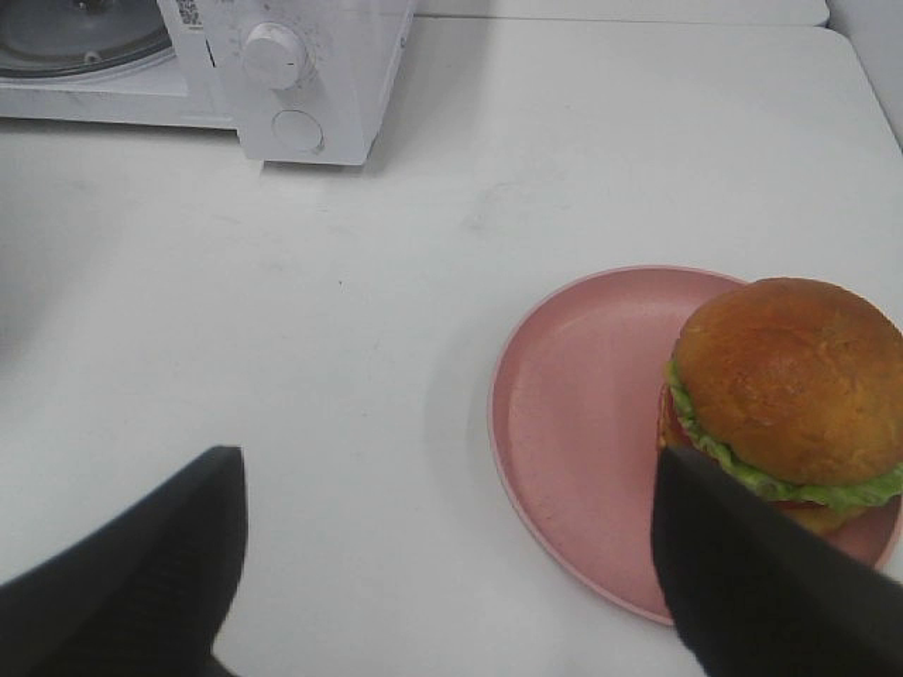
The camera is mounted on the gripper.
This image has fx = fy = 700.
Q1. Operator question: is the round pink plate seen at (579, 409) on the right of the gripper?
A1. yes

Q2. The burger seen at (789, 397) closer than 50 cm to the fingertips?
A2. yes

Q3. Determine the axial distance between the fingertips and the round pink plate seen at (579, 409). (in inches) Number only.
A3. 9.4

